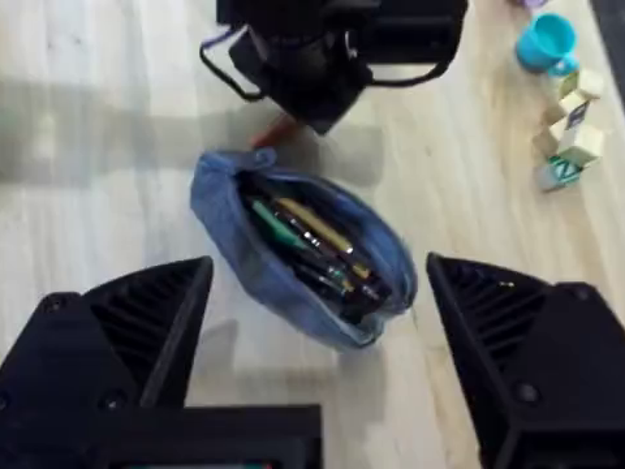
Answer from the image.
Prompt: depth from camera for the teal cup at x=543, y=43
Roughly is fine.
Response: 55 centimeters

Prompt: The spot at x=235, y=379 or the spot at x=51, y=392: which one is nearer the camera?
Response: the spot at x=51, y=392

Prompt: What's the depth of the little blocks at x=572, y=130 in this frame? Roughly is fine.
Response: 50 centimeters

Prompt: Could you estimate how far the spot at x=276, y=98 is from the camera? Roughly is fine.
Response: 37 centimeters

Prompt: nearer the camera? the spot at x=134, y=317 or the spot at x=462, y=253
Response: the spot at x=134, y=317

Prompt: Is the gap between the camera and the spot at x=236, y=119 smaller than 100 centimeters?
Response: yes

Prompt: the depth at the spot at x=418, y=262? Roughly is fine.
Response: 49 centimeters

